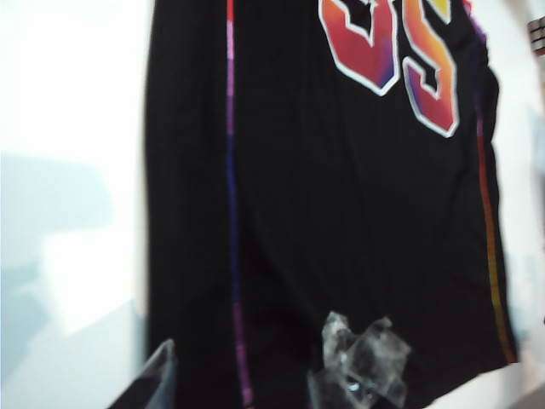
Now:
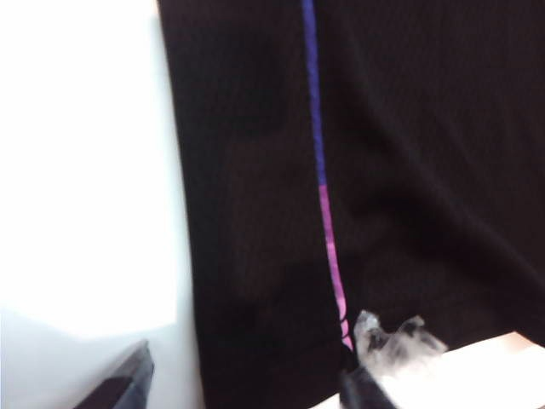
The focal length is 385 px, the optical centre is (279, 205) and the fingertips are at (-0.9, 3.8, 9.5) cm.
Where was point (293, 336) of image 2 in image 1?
out of view
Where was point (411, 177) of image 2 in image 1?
[292, 300]
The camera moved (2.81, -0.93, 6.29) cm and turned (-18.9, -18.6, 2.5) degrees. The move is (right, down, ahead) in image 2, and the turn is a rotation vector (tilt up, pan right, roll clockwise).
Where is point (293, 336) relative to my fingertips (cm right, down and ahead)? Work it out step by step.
In image 1: out of view, so can't triangulate
Depth by eye: about 11.9 cm
Right of the camera = (x - centre x) * depth / focal length = (293 - 279) * 11.9 / 385 = 0.4 cm
Down from the camera = (y - centre y) * depth / focal length = (336 - 205) * 11.9 / 385 = 4.0 cm
From the fingertips = (right, down, depth) - fingertips = (0.4, 4.0, 11.9) - (-0.9, 3.8, 9.5) = (1.3, 0.2, 2.4) cm
Is that point where the fingertips would close? no
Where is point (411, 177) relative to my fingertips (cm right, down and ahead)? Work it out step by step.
In image 1: (292, 300)
Lens distortion: small
Without the rotation = (292, 300) rotated by (18.9, 18.6, -2.5) degrees = (424, 168)
Shift in x = 424 - 411 = 13 px
Pixels from centre = 424 - 279 = 145 px
Depth = (focal length * move right - pixels from centre * move ahead) / shift = (385 * 2.81 - 145 * 6.29) / 13 = (1081.85 - 912.05) / 13 = 169.8 / 13 = 13.1 cm
Right of the camera = (x - centre x) * depth / focal length = (411 - 279) * 13.1 / 385 = 4.5 cm
Down from the camera = (y - centre y) * depth / focal length = (177 - 205) * 13.1 / 385 = -1.0 cm
From the fingertips = (right, down, depth) - fingertips = (4.5, -1.0, 13.1) - (-0.9, 3.8, 9.5) = (5.4, -4.8, 3.6) cm
Is that point where the fingertips would close? no
